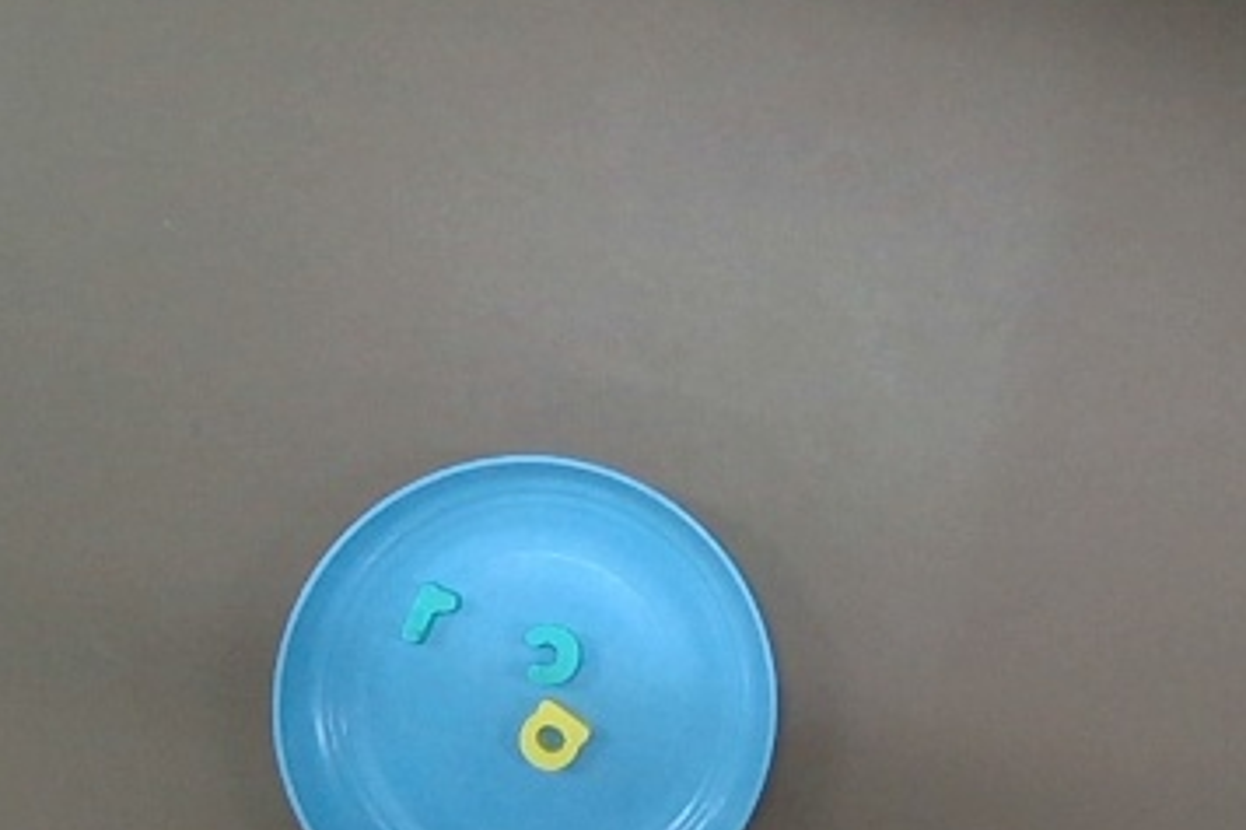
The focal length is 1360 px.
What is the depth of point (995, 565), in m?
0.570
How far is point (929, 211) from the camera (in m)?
0.573
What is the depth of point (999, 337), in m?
0.573
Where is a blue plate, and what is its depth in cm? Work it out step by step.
Pixel: (516, 590)
Edges: (274, 707), (775, 707)
Apparent size = 775 − 274 = 501 px
Actual size ≈ 19.9 cm
Distance from the camera = focal length × actual size / apparent size = 1360 × 19.9 / 501 = 54.0 cm
